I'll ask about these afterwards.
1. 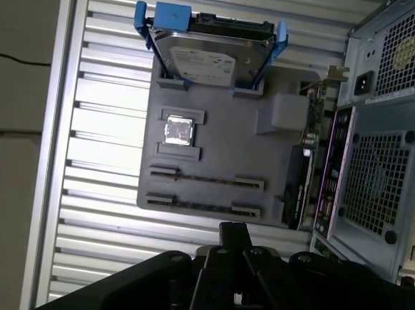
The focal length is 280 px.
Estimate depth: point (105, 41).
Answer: approximately 14.4 in
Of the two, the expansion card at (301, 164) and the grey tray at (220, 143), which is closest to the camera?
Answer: the expansion card
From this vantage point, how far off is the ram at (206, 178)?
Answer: approximately 14.3 in
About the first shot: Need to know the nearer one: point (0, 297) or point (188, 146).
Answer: point (188, 146)
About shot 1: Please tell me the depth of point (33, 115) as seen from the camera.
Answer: approximately 45.8 in
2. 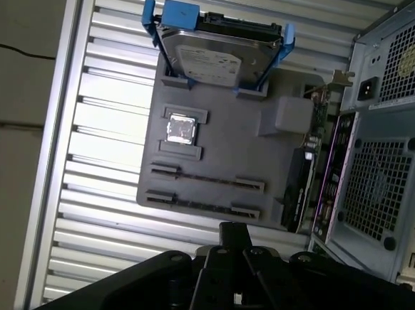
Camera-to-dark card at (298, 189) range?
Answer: approximately 11.7 in
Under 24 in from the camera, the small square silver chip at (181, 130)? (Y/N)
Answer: Y
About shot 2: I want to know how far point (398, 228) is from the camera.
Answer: approximately 8.5 in
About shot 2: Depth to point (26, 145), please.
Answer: approximately 46.1 in
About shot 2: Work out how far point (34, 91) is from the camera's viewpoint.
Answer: approximately 45.6 in
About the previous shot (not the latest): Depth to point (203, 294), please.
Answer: approximately 3.2 in
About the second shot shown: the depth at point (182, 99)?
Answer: approximately 14.1 in
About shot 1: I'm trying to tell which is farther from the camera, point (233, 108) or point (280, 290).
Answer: point (233, 108)
